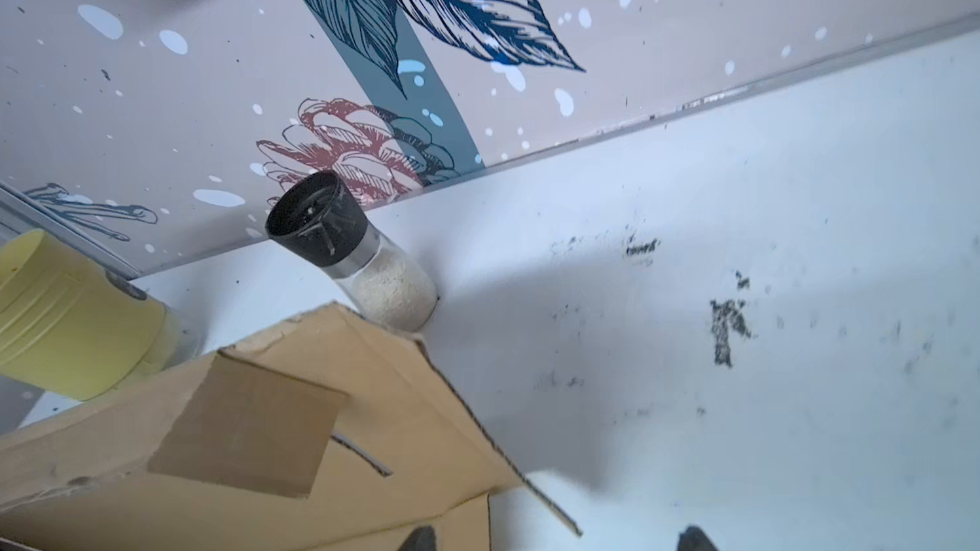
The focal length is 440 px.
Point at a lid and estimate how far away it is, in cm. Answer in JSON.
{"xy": [316, 222], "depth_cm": 29.0}
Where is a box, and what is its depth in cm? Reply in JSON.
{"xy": [220, 536], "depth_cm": 27.4}
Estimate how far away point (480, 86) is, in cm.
45.8
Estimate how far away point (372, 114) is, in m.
0.489
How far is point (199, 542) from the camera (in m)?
0.279
